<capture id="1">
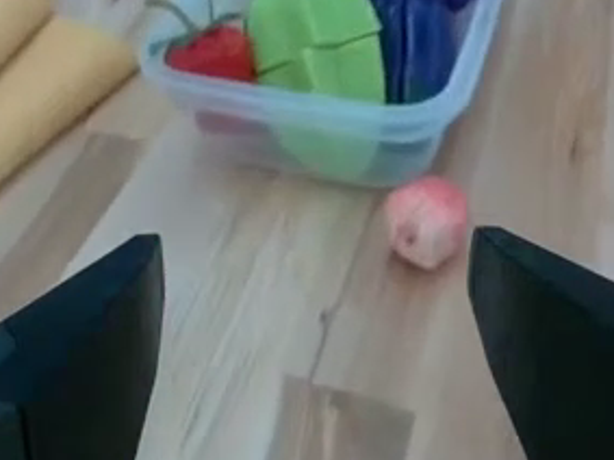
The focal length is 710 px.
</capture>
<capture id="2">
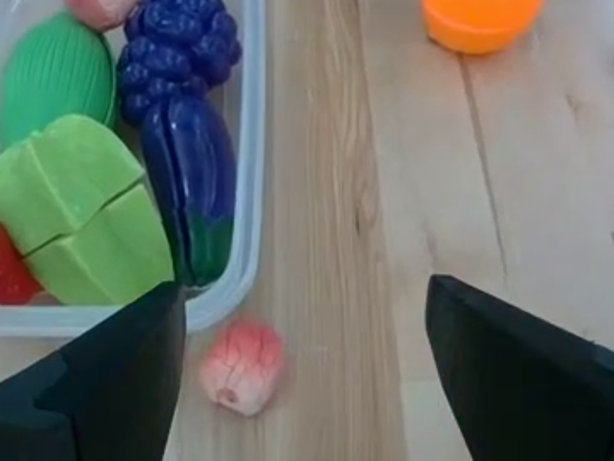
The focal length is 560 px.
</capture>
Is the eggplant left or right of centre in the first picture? Right.
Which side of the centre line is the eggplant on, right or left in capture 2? Left.
